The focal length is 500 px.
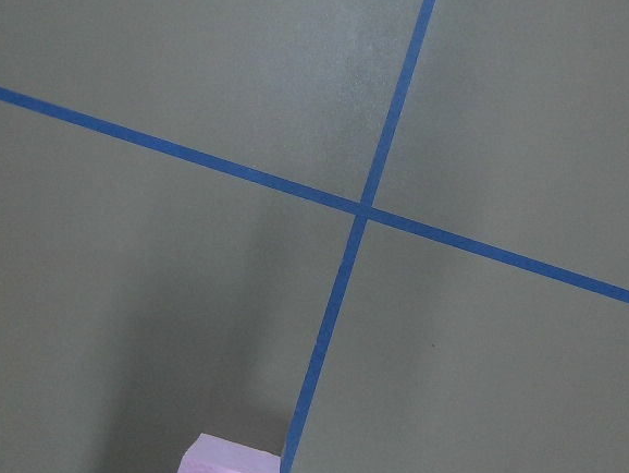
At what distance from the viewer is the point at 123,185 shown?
1.274 feet

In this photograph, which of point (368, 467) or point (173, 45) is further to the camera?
point (173, 45)

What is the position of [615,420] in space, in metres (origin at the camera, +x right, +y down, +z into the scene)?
(0.233, 0.142, 0.384)

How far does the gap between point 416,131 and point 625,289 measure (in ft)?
0.692

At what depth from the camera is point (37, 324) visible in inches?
14.48

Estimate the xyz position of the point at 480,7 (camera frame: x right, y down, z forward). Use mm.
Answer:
(142, -195, 427)

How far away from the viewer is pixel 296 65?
16.23 inches

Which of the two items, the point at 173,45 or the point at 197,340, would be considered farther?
the point at 173,45

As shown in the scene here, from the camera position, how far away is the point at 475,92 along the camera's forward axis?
41.7cm

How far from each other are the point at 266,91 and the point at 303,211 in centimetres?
10.4

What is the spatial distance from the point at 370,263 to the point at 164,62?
23.0 centimetres

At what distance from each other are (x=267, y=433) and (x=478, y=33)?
36.4 cm

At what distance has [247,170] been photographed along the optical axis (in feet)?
1.298

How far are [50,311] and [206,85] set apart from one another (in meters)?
0.209

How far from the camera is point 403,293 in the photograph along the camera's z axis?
15.32 inches

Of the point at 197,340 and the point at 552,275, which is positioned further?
the point at 552,275

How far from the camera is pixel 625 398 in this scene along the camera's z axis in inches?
15.25

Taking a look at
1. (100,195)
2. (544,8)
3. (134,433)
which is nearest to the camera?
(134,433)

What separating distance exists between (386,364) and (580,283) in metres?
0.170

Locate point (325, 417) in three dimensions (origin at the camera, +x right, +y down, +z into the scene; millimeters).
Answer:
(8, 134, 371)

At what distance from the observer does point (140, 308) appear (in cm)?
37.4

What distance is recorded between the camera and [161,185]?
390 mm

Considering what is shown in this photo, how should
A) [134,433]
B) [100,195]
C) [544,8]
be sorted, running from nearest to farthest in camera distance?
[134,433], [100,195], [544,8]
